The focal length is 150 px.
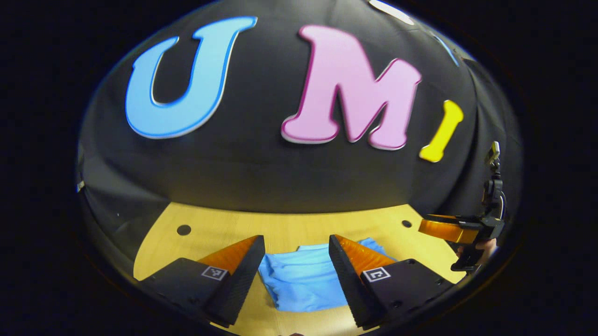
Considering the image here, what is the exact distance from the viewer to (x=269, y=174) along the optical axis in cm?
34.1

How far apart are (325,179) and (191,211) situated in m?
0.482

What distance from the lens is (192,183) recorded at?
33.2 centimetres

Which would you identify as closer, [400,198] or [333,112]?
[333,112]

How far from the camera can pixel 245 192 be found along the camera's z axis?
1.245 feet

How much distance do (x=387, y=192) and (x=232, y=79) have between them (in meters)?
0.589

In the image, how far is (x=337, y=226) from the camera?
0.472 m

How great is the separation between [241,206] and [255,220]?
7.7 centimetres

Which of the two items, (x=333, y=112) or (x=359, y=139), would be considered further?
(x=359, y=139)

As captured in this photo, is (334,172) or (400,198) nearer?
(334,172)

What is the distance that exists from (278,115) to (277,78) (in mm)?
78

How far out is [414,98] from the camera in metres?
0.247

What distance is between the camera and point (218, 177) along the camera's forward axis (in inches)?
12.93

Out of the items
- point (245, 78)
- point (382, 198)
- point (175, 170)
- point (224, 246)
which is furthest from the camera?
point (382, 198)

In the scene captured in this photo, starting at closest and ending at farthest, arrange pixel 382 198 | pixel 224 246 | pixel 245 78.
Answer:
pixel 245 78, pixel 224 246, pixel 382 198

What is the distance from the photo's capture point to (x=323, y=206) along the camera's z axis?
1.546 feet

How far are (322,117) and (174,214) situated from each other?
58.7cm

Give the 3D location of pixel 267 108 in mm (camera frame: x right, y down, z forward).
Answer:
(-55, -125, 242)

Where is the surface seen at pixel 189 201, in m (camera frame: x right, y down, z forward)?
(-0.369, 0.118, 0.398)

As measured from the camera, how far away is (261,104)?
0.236 m

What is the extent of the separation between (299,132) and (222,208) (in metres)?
0.374

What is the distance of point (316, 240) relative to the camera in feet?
1.344

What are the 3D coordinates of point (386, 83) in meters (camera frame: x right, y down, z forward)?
(0.187, -0.211, 0.226)
